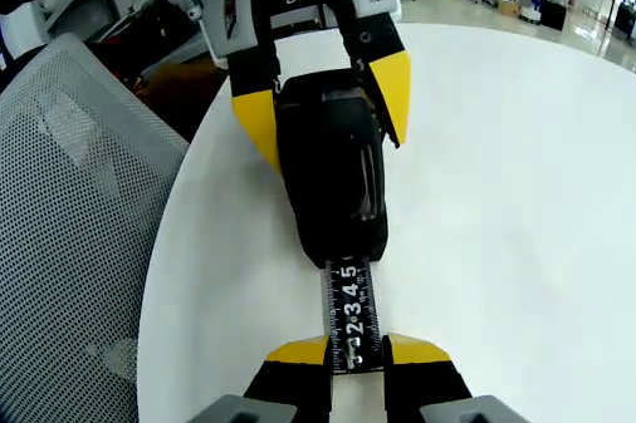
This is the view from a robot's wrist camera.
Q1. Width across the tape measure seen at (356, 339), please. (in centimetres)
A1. Just about 2.3 cm.

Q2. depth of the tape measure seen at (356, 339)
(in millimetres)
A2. Estimated at 115 mm.

